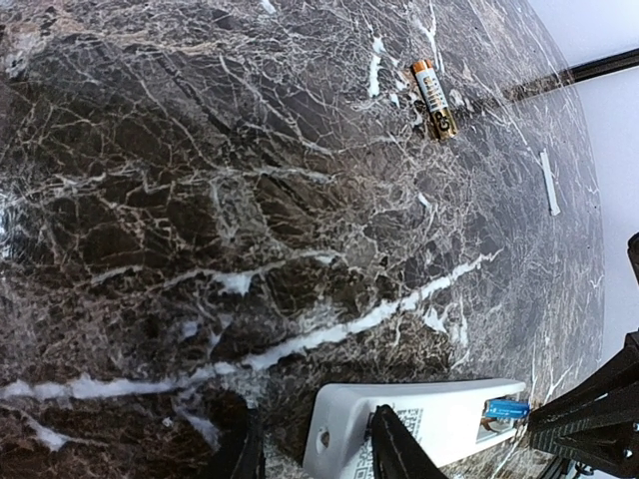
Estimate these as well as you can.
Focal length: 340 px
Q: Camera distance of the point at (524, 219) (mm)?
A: about 224 millimetres
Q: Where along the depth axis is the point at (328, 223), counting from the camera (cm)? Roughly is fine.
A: about 12 centimetres
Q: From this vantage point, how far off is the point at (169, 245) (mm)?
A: about 87 millimetres
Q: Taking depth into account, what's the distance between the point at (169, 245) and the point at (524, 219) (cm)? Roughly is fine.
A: about 24 centimetres
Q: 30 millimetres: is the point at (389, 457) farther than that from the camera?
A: yes
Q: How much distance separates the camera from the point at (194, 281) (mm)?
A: about 90 millimetres
